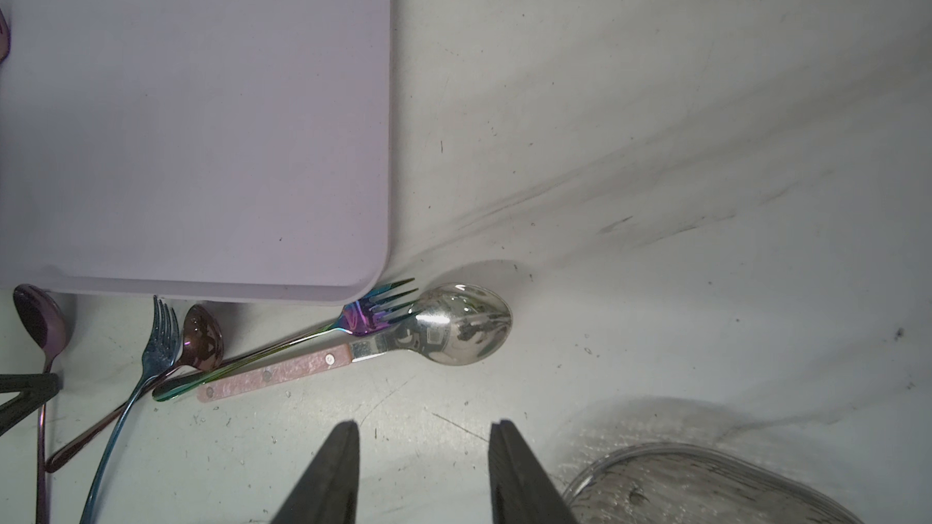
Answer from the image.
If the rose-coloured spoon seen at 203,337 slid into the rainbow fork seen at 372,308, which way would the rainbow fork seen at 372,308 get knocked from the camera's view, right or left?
right
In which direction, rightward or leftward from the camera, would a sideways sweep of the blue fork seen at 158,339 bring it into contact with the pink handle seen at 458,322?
rightward
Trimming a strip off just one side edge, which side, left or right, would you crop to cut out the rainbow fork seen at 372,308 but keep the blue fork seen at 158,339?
right
